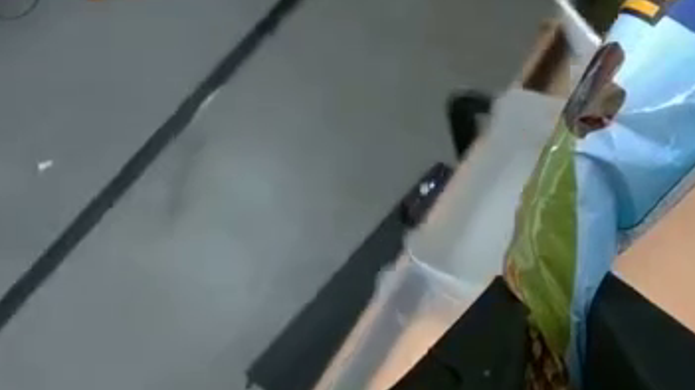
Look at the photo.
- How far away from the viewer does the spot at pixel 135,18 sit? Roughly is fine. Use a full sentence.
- The distance between the camera and the spot at pixel 135,18 comes out to 234 centimetres.
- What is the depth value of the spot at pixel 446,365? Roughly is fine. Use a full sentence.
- The depth at the spot at pixel 446,365 is 7 centimetres.
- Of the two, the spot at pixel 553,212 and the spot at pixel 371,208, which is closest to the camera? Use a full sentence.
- Looking at the spot at pixel 553,212 and the spot at pixel 371,208, what sits nearer the lens is the spot at pixel 553,212.
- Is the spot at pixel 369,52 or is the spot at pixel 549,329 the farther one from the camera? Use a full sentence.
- Between the spot at pixel 369,52 and the spot at pixel 549,329, the more distant from the lens is the spot at pixel 369,52.
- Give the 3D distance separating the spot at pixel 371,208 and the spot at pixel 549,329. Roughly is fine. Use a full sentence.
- The distance separating the spot at pixel 371,208 and the spot at pixel 549,329 is roughly 156 centimetres.
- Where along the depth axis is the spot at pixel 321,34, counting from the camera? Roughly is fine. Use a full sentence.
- The camera is separated from the spot at pixel 321,34 by 209 centimetres.
